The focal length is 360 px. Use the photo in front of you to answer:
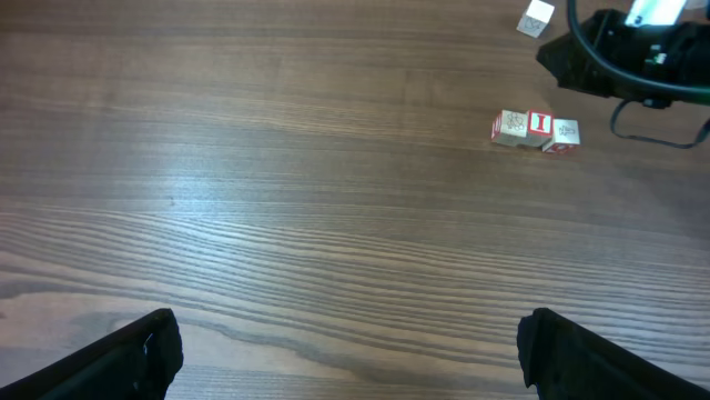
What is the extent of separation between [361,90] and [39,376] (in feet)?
1.421

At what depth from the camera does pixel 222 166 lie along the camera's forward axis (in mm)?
424

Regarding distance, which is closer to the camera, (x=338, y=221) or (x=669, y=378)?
(x=669, y=378)

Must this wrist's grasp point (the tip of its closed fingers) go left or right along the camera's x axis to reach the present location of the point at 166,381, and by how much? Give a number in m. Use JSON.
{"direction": "left", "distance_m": 0.046}

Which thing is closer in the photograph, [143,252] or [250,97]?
[143,252]

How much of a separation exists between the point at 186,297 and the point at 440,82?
1.289 ft

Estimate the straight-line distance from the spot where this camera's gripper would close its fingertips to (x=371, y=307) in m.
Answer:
0.301

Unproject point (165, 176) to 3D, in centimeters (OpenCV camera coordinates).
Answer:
(-22.2, -2.9, 41.9)

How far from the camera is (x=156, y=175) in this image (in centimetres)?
41.9

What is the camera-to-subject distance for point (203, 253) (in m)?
0.396

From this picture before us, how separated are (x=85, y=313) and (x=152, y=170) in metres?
0.168

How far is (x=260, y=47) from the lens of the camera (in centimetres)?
46.9

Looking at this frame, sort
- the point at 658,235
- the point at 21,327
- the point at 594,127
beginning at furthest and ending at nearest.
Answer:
the point at 594,127
the point at 658,235
the point at 21,327

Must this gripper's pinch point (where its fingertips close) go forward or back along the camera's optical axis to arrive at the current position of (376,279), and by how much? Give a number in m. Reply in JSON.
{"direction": "forward", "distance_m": 0.298}

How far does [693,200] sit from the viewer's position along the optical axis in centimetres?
42.6

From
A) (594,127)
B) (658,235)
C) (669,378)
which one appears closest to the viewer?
(669,378)

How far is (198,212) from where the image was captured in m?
0.408

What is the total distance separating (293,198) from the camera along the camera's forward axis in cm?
41.5

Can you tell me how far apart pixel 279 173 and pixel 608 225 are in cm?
38.9

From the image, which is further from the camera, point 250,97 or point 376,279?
point 250,97

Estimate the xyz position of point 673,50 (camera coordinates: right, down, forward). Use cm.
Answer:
(24.1, -11.4, 27.1)

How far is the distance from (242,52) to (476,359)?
0.459 metres

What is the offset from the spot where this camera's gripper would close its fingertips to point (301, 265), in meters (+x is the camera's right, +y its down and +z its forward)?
(-0.059, 0.036, 0.300)

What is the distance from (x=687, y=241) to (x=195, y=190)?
571 millimetres

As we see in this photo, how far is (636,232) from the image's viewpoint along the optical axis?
41.4 cm

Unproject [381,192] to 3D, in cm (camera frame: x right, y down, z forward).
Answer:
(2.9, -0.9, 41.9)

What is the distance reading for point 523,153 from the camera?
436 mm
